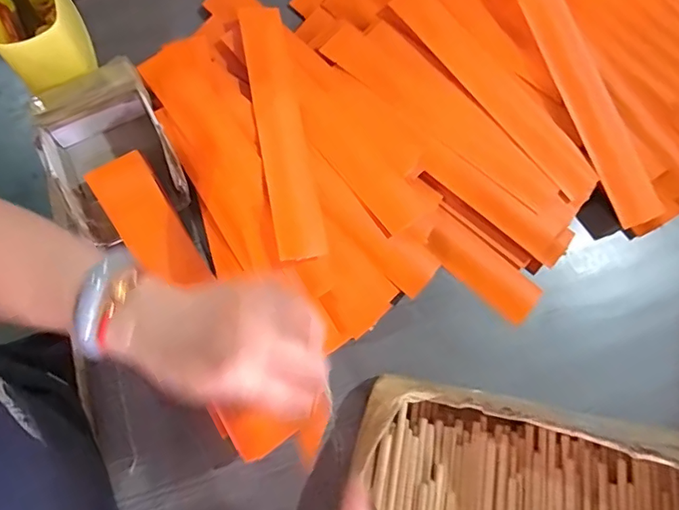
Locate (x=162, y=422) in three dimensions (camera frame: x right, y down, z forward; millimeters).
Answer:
(-153, 142, 417)

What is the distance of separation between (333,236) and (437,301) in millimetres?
115

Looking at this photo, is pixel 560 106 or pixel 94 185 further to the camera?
pixel 560 106

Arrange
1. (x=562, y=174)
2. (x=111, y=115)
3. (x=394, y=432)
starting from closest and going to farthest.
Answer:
(x=394, y=432) → (x=111, y=115) → (x=562, y=174)

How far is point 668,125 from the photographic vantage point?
0.493 metres

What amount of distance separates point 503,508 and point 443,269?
0.629 ft

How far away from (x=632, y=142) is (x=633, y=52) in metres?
0.093

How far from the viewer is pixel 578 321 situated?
1.598 ft

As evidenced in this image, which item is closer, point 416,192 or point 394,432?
point 394,432

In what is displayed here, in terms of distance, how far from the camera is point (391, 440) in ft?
1.303

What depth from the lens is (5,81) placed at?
3.684ft

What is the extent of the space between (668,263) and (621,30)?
241 mm

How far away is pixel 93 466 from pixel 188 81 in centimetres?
33.2

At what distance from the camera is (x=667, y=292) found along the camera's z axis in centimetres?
51.2

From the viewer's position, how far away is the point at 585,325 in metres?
0.487

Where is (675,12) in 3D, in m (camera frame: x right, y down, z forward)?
(0.339, -0.247, 0.489)

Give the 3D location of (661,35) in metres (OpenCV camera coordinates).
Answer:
(0.323, -0.223, 0.488)

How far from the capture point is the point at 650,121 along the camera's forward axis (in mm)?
492

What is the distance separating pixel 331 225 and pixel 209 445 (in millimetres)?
218

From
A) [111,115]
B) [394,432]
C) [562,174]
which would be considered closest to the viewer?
[394,432]

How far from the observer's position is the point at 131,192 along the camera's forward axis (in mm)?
424

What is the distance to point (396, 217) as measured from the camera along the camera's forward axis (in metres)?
0.458

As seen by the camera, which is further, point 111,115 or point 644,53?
point 644,53
